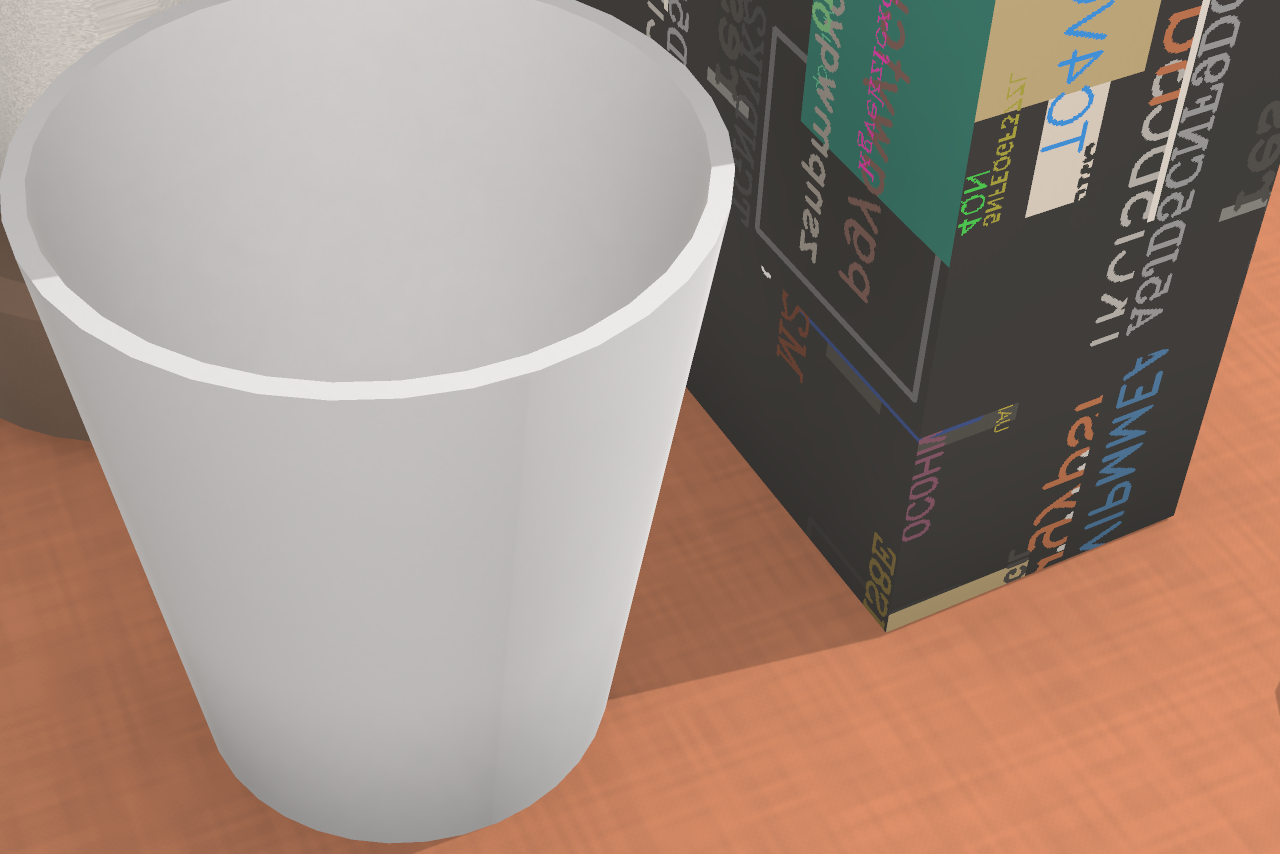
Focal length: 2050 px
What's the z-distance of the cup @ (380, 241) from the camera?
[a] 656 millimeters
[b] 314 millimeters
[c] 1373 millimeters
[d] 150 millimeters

b

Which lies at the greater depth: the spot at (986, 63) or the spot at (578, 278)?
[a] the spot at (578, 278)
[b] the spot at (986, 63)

a

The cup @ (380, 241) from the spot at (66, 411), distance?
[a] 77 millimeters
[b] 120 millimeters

a

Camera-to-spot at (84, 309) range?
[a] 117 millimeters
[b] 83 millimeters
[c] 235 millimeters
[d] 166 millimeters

c

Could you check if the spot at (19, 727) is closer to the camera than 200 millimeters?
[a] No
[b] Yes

a

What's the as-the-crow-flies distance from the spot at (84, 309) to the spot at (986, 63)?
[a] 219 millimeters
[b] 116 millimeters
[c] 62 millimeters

b

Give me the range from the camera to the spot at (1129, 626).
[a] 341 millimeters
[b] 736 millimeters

a

